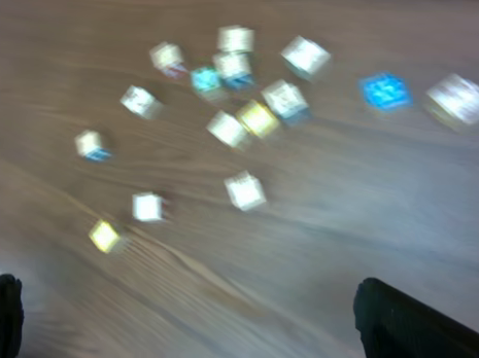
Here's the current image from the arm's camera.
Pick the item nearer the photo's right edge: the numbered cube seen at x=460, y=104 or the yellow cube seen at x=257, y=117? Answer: The numbered cube
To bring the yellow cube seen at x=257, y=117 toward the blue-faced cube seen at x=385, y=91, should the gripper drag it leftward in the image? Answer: No
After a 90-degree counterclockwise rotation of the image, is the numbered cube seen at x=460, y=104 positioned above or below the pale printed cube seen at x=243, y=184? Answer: Above
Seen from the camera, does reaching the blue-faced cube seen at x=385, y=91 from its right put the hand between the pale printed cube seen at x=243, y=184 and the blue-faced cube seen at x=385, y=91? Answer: No
